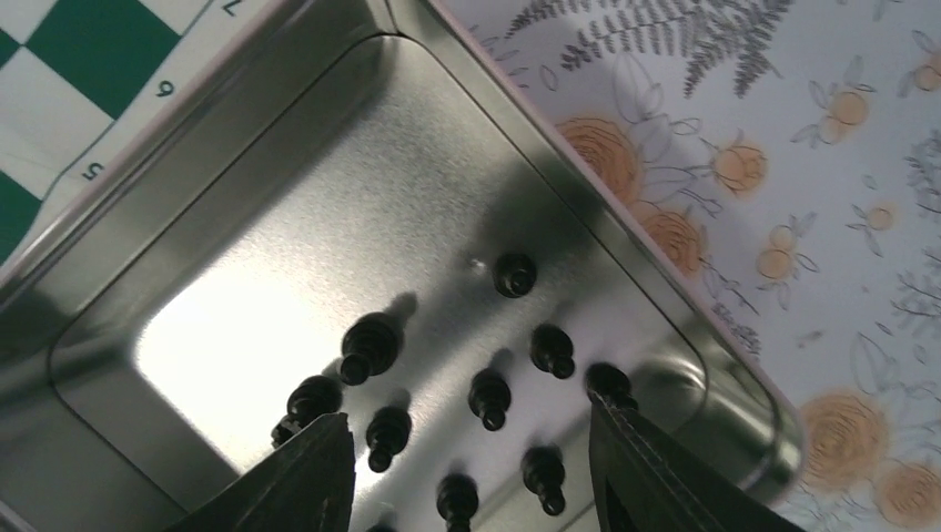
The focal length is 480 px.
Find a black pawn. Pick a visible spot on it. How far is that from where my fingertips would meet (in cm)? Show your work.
Where the fingertips would meet: pixel (482, 439), depth ≈ 9.5 cm
Black pawn: pixel (544, 470), depth ≈ 17.4 cm
Ahead = object depth − fingertip depth = 17.4 − 9.5 = 7.9 cm
Right of the fingertips ≈ 2.4 cm
Down from the fingertips ≈ 3.9 cm
Straight-line distance = √(ahead² + right² + down²) = √(7.9² + 2.4² + 3.9²) = 9.1 cm
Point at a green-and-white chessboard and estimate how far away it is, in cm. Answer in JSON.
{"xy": [102, 58], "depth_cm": 15.9}
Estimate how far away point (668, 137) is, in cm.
17.0
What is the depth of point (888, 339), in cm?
18.3
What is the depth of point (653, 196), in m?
0.173
